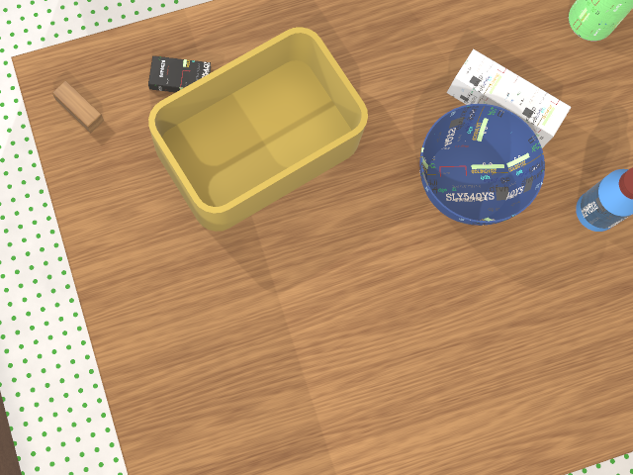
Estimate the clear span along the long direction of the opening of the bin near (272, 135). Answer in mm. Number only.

189

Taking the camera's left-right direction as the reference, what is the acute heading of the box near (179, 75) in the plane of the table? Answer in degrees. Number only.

6

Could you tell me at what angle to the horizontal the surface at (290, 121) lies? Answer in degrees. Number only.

0

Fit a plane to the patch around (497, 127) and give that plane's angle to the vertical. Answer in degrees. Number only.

15

